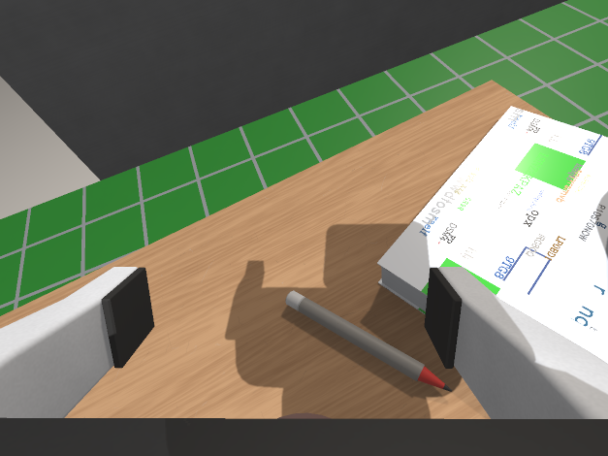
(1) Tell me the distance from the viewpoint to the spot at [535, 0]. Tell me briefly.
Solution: Approximately 27.2 inches.
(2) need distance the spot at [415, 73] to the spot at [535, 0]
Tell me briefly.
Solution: Best guess: 21.6 inches.
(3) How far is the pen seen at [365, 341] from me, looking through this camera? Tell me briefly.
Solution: About 8.4 inches.
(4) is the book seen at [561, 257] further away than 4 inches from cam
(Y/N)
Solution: Y
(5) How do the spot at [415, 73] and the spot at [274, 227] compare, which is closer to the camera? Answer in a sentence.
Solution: The spot at [274, 227] is closest.
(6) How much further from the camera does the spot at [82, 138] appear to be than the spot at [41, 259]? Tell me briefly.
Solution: About 11.1 inches.
